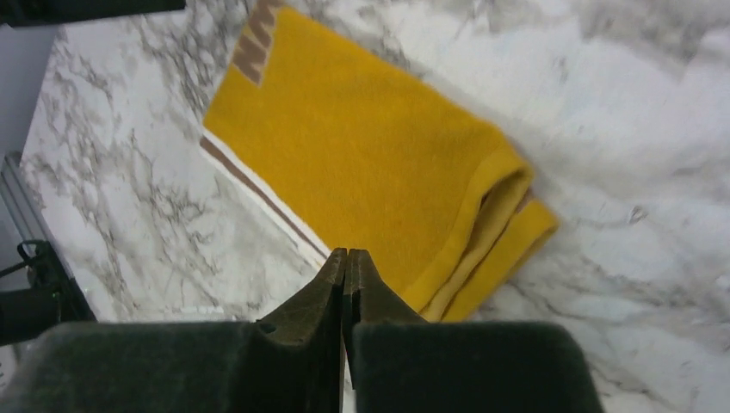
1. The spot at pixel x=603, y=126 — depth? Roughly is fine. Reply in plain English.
That's 18 cm.
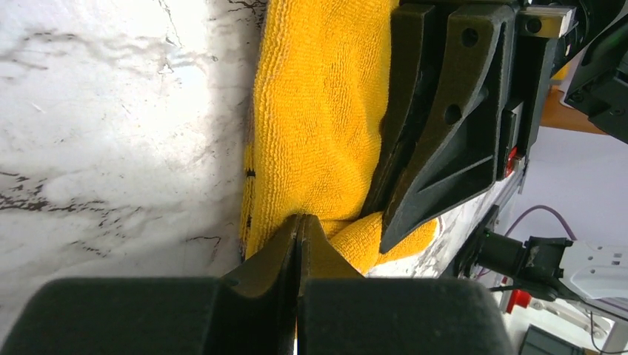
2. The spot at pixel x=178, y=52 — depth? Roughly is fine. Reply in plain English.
That's 10 cm.
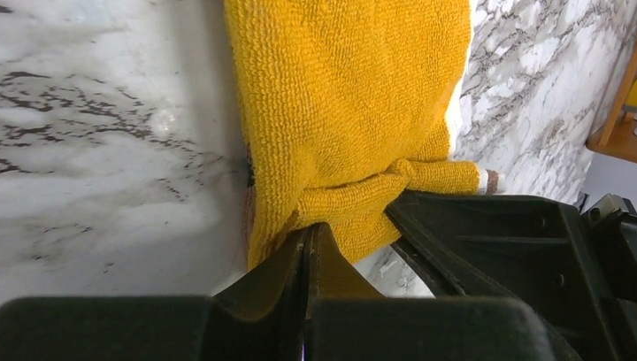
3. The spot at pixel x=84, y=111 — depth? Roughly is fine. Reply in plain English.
That's 9 cm.
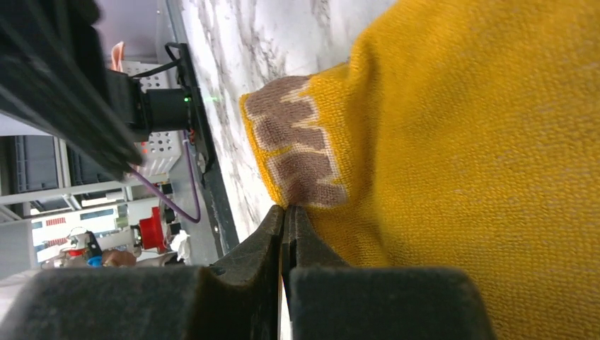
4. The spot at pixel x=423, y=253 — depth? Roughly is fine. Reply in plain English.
That's 11 cm.
